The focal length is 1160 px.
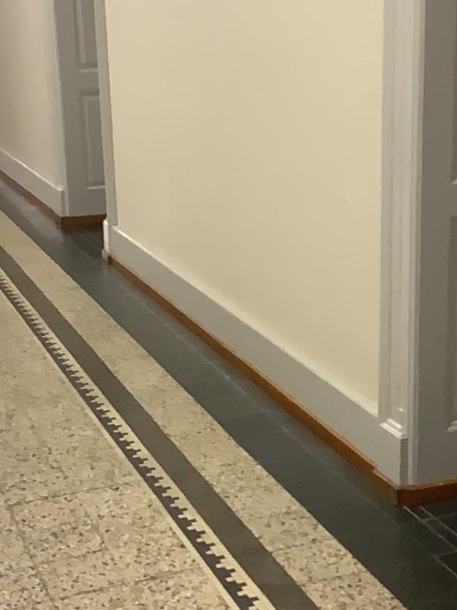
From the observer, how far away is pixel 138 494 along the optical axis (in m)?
3.57

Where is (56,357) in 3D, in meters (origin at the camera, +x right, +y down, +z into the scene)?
(-0.70, 0.22, 4.79)

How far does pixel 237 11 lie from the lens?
4384 millimetres

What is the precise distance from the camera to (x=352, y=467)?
12.1ft

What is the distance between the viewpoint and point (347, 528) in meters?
3.32

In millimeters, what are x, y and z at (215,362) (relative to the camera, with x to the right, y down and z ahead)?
(-53, 238, 4780)

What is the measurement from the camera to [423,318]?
130 inches

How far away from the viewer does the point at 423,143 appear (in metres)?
3.18

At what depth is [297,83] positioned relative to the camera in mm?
3917

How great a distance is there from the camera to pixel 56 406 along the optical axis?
4.27 meters

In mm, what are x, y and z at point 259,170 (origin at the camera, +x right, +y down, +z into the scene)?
(116, -503, 4355)

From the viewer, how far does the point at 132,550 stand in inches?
127
